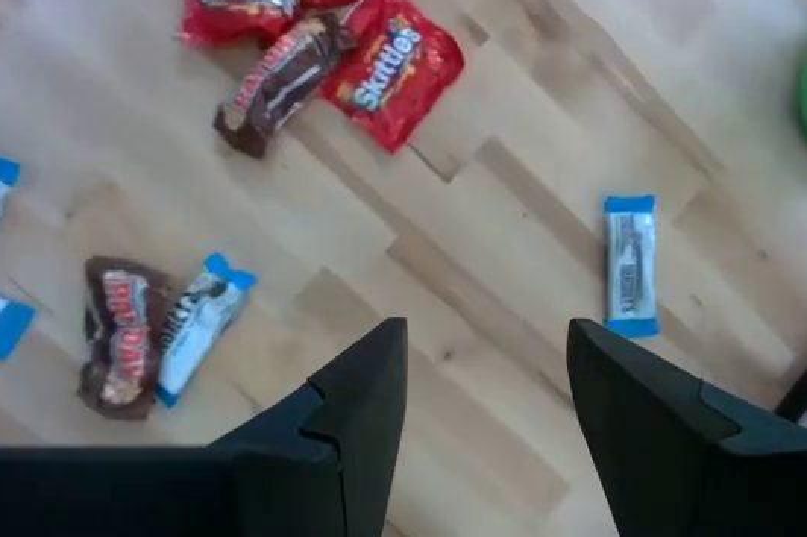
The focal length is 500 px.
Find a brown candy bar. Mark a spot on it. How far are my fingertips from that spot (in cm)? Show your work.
Where the fingertips would meet: pixel (502, 345), depth: about 10.9 cm
Brown candy bar: pixel (128, 285), depth: about 25.6 cm
Forward = object depth - fingertip depth = 25.6 - 10.9 = 14.7 cm
Right of the fingertips: about -18.0 cm
Down from the fingertips: about -0.6 cm
Distance = sqrt(forward^2 + right^2 + down^2) = sqrt(14.7^2 + (-18.0)^2 + (-0.6)^2) = 23.2 cm
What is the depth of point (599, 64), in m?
0.323
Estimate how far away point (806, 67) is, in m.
0.335
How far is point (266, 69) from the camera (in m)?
0.270
